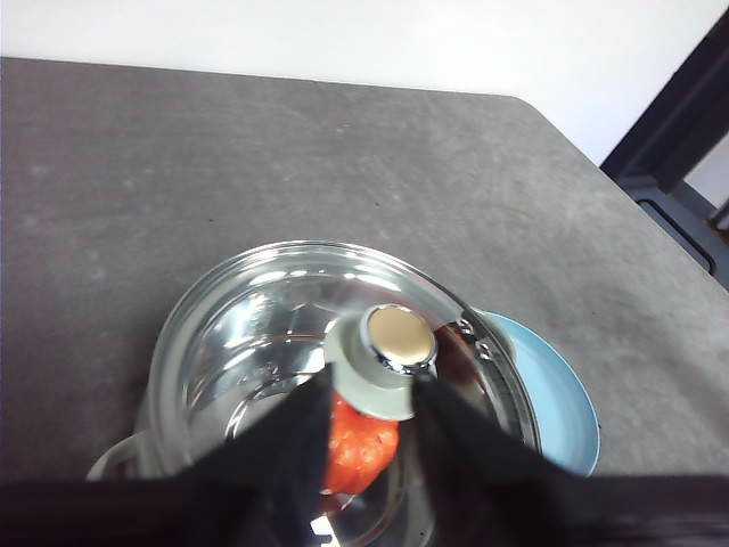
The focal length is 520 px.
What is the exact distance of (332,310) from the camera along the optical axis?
385 mm

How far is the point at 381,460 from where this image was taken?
1.040 ft

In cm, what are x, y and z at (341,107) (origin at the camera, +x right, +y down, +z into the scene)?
(-5.0, -25.9, 80.4)

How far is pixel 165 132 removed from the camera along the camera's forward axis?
610 mm

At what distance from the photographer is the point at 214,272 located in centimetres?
32.1

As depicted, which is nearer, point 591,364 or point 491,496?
point 491,496

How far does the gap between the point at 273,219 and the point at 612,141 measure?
118.8 centimetres

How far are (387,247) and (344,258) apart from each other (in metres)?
0.25

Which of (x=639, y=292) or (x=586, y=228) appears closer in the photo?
(x=639, y=292)

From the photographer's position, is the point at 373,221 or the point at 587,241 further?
the point at 587,241

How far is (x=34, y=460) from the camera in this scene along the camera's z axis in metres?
0.34

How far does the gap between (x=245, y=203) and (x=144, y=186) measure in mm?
104

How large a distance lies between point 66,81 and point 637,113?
1.32 metres

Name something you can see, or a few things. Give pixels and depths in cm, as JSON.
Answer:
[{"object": "pumpkin", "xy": [361, 442], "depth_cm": 30.4}, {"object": "knob", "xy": [387, 349], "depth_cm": 26.4}]

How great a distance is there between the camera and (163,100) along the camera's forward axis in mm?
648

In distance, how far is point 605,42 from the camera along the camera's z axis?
3.599ft

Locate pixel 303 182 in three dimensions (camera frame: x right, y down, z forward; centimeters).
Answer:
(-8.7, -11.4, 64.6)

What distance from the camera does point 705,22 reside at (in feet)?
3.92
